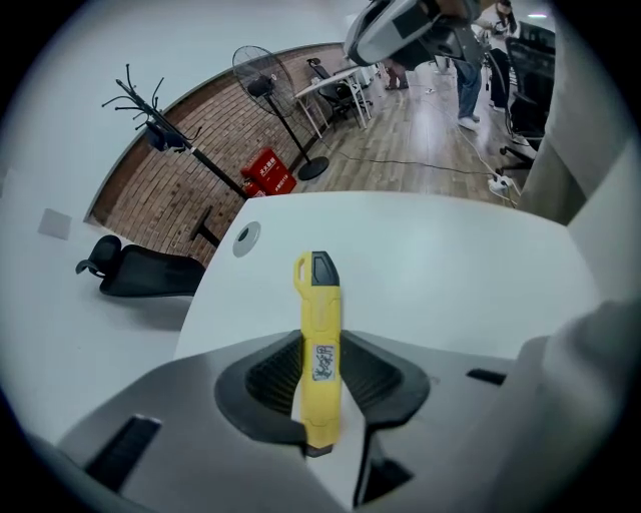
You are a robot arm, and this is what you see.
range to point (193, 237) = 85.2 cm
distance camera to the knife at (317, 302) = 10.5 cm
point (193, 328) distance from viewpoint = 22.0 cm
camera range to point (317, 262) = 11.1 cm
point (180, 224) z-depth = 105.0 cm
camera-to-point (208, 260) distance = 133.8 cm
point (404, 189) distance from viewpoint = 105.1 cm
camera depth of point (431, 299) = 9.7 cm
